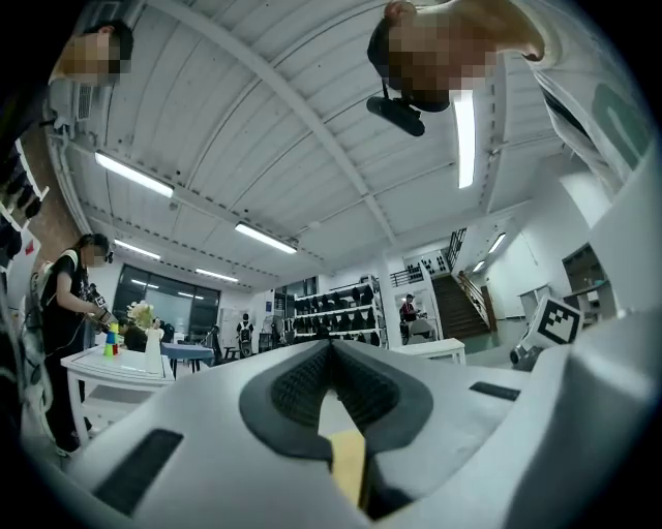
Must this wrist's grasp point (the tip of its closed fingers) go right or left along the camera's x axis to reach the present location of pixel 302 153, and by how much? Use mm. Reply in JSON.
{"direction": "left", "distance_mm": 323}

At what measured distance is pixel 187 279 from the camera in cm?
391.5

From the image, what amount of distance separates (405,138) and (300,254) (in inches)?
116.05

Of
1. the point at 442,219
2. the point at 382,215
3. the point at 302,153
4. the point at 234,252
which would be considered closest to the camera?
the point at 302,153

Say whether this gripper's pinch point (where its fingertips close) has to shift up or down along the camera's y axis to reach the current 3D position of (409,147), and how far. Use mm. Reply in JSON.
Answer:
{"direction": "up", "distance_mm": 1482}

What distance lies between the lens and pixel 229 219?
7.300 feet

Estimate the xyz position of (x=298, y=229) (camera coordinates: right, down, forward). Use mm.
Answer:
(-607, -681, 2969)

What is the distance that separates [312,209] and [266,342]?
17.594 feet

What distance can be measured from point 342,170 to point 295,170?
613 mm

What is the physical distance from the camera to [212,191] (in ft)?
6.093

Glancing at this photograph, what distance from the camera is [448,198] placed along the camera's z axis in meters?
2.281

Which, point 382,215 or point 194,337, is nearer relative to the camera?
point 382,215

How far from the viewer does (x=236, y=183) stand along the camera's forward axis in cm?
182.8

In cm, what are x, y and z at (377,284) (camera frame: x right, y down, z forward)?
(100.2, 42.3, 321.0)

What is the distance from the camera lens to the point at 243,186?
1.895 meters

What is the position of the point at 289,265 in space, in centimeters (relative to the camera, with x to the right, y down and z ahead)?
(-114.9, 0.8, 434.9)

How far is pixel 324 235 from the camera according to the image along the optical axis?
10.484 feet

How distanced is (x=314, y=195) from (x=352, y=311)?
84.23 inches

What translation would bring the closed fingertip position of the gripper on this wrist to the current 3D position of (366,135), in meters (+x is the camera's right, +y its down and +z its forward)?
(0.402, -1.483, 1.306)

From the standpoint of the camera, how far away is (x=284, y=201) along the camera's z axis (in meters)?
2.275

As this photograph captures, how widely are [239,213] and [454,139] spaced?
3.324m

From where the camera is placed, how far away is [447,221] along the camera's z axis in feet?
9.016

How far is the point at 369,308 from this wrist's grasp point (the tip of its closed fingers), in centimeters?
279.8

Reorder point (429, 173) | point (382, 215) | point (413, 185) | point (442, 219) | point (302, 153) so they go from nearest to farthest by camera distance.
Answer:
point (302, 153) < point (429, 173) < point (413, 185) < point (382, 215) < point (442, 219)

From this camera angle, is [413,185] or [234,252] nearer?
[413,185]

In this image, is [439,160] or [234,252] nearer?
[439,160]

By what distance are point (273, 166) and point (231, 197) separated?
2.896 ft
